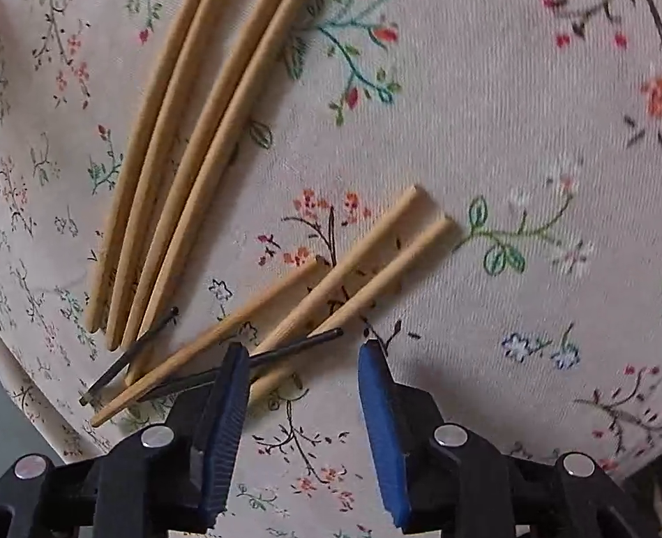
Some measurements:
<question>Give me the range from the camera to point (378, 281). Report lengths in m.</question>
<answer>0.123</answer>
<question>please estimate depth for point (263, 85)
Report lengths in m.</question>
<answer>0.116</answer>
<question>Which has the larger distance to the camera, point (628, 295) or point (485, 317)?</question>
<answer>point (485, 317)</answer>
